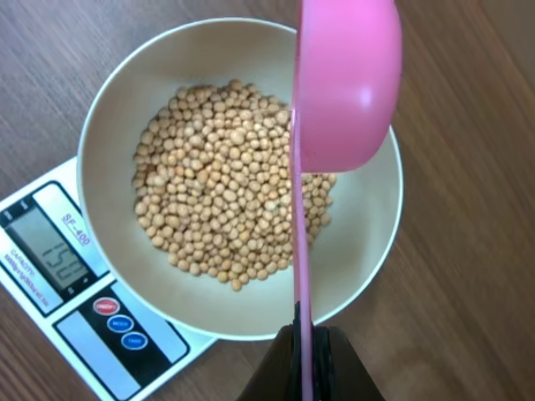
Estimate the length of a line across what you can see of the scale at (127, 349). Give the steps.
Actual span ≈ 15.2 cm
Opposite edges: (14, 192), (163, 383)
Span in the image = sqrt((163 - 14)^2 + (383 - 192)^2) = 242 px
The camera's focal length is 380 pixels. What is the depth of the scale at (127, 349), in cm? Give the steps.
Distance = focal length * actual span / span in the image = 380 * 15.2 / 242 = 23.9 cm
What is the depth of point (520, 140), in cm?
39.1
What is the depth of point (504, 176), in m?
0.379
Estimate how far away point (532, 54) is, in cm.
39.1
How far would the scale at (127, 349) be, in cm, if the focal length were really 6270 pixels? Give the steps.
Distance = focal length * actual span / span in the image = 6270 * 15.2 / 242 = 393.8 cm
